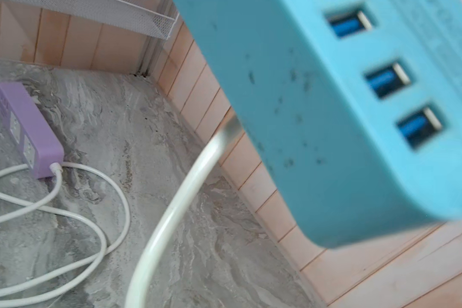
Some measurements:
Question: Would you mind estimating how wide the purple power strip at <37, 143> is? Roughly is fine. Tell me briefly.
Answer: Just about 5 cm.

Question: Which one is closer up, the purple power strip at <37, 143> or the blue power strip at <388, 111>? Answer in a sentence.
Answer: The blue power strip is the nearer one.

